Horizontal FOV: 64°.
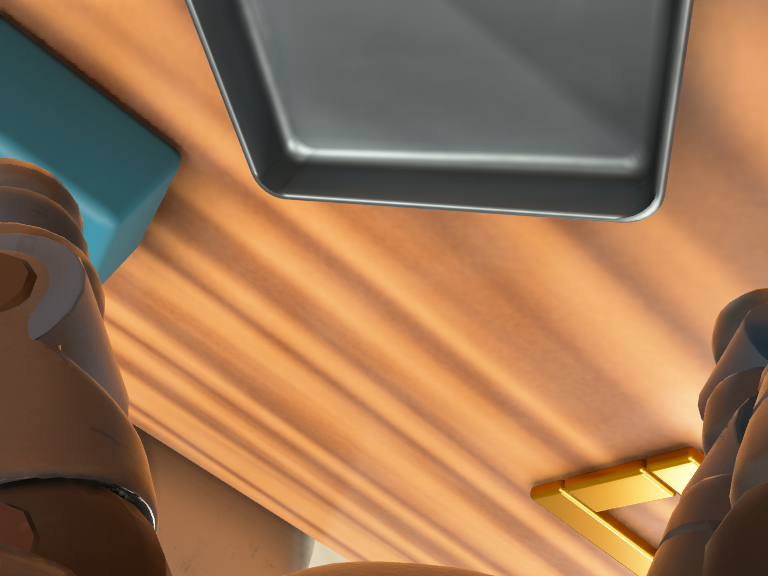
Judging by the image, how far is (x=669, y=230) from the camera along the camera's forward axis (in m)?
0.20

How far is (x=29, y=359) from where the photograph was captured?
0.225 feet

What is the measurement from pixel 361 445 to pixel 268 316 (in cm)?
11.3

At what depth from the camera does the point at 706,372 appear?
0.777 ft

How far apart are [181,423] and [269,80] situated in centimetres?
31.9

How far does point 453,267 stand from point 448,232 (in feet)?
0.06

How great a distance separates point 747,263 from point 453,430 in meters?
0.17

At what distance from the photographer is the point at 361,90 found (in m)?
0.20

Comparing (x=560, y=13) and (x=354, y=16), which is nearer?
(x=560, y=13)

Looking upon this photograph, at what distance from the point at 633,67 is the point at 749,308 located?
0.262 feet

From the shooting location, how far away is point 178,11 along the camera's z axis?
8.14 inches

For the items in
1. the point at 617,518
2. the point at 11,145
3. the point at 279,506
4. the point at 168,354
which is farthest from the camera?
the point at 279,506

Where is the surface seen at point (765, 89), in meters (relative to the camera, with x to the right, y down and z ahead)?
(0.099, -0.052, 0.161)

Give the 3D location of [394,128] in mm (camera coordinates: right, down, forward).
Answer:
(3, -53, 204)

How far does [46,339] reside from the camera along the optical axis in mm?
73

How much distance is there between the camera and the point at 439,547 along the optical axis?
44.6 cm

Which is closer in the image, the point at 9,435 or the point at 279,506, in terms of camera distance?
the point at 9,435

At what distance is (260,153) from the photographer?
21.0cm

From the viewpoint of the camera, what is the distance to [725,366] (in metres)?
0.11

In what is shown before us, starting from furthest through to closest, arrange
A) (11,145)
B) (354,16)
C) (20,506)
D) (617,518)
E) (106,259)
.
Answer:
1. (617,518)
2. (106,259)
3. (11,145)
4. (354,16)
5. (20,506)

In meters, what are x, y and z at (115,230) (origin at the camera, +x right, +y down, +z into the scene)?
(-0.099, -0.021, 0.227)

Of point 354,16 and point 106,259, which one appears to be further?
point 106,259
